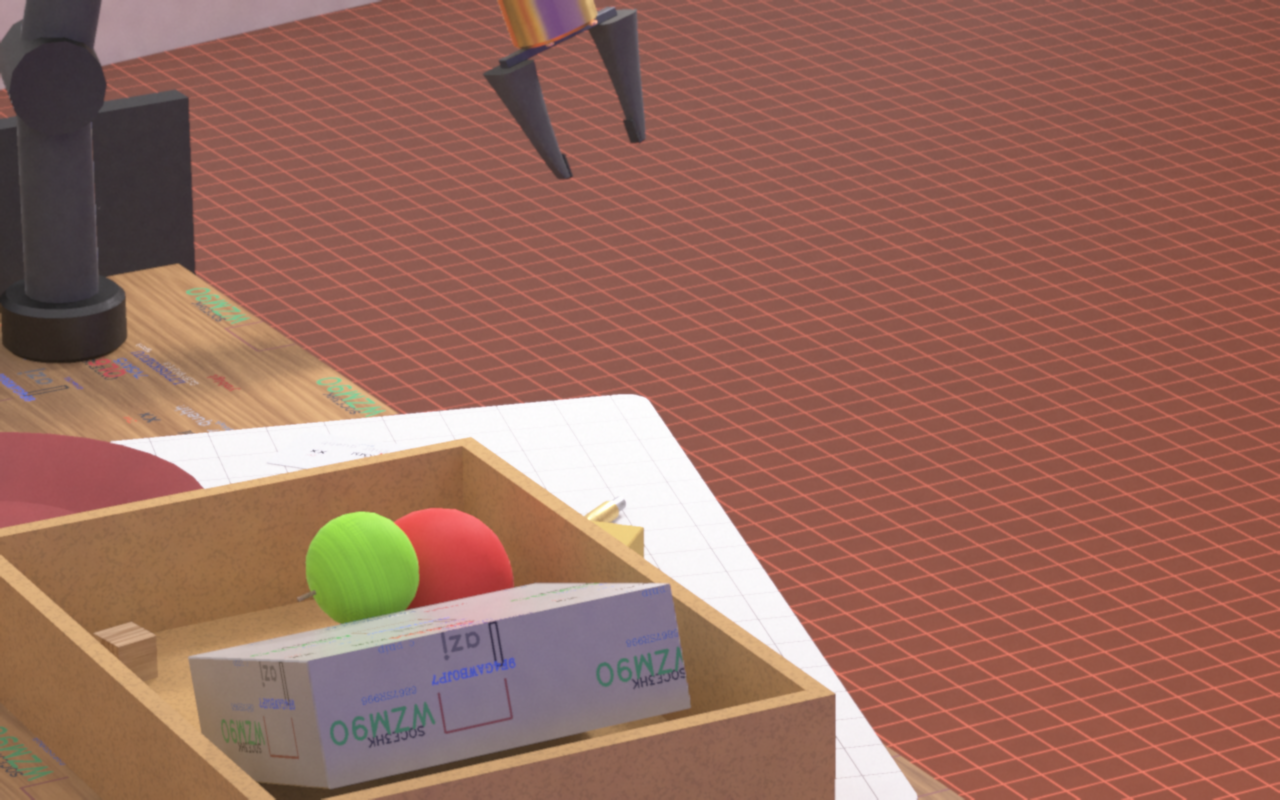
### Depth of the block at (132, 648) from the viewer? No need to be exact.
2.8 meters.

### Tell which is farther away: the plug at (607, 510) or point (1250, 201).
Point (1250, 201).

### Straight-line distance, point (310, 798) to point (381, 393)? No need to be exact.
2.3 meters.

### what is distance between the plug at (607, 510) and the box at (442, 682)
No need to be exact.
0.4 meters.

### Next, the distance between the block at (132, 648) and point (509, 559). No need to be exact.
0.2 meters.

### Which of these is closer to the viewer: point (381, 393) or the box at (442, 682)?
The box at (442, 682).

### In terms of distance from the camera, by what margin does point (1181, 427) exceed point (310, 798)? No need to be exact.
2.2 meters.

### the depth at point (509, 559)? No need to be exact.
2.9 meters.

